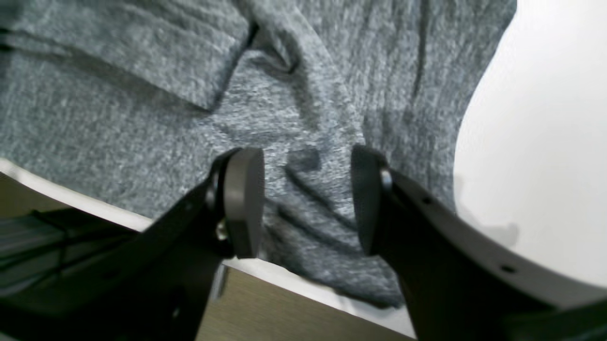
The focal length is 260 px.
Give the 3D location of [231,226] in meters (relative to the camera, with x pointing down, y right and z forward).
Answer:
(0.018, -0.024, 0.084)

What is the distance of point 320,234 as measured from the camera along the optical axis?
0.183 meters

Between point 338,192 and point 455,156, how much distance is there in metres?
0.081

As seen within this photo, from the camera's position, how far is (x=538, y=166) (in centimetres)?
16.8

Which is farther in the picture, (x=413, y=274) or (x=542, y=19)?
(x=542, y=19)

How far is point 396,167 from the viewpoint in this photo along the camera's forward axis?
181 mm

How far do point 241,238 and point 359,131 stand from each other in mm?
123

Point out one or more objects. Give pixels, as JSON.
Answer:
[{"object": "brownish floor", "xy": [284, 317]}]

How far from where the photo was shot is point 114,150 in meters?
0.197

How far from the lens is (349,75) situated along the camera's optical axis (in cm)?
18.0

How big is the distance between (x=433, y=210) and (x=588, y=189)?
0.583ft

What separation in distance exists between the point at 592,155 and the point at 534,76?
63mm

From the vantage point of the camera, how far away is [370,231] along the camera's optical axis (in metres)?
0.093

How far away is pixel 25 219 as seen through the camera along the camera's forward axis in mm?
275

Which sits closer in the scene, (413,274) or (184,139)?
(413,274)

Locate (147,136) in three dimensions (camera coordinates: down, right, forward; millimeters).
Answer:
(-26, -119, 195)

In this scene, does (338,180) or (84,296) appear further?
(338,180)

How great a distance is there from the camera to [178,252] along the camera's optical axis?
0.066m
